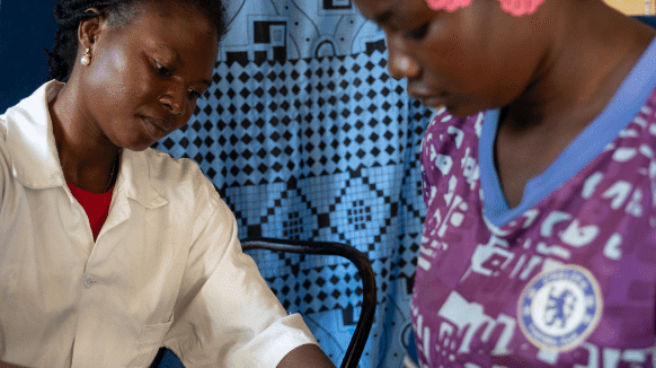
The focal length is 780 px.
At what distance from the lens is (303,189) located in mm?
2113

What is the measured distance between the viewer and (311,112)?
2092 mm

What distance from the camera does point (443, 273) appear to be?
2.85 ft

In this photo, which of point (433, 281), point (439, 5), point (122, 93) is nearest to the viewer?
point (439, 5)

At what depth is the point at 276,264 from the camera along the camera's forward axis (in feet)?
6.76

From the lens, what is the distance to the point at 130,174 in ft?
4.40

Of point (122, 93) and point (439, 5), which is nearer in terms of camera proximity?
point (439, 5)

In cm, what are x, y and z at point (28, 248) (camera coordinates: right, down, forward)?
(-46, 10, 120)

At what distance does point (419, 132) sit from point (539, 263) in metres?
1.48

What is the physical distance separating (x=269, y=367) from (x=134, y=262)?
0.93 feet

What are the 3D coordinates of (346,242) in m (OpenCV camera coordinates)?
(0.05, 0.16, 2.16)

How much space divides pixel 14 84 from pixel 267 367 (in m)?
1.12

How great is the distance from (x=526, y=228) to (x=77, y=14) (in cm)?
91

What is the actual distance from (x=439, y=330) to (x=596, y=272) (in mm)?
212

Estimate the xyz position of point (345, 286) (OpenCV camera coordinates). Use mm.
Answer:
(49, 283, 2140)

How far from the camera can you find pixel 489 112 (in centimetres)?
96

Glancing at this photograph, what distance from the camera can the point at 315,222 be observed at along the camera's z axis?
2138 mm

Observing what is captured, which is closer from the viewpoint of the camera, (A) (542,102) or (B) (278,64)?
(A) (542,102)

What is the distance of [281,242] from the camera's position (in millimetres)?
1561

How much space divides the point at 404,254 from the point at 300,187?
0.38m

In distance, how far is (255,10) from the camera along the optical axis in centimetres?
198

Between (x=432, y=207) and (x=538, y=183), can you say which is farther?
(x=432, y=207)

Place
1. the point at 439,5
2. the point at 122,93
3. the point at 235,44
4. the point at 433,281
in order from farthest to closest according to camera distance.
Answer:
the point at 235,44
the point at 122,93
the point at 433,281
the point at 439,5
